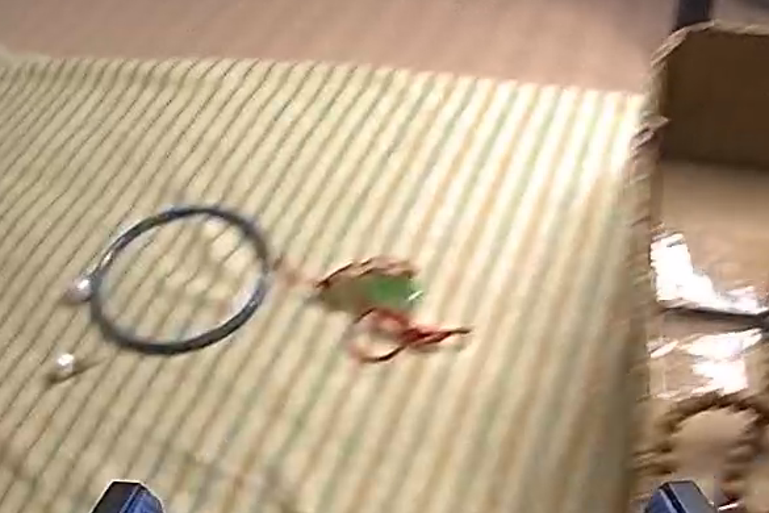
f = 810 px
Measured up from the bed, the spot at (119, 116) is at 0 inches.
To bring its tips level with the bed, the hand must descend 4 inches.
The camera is 9 inches above the bed.
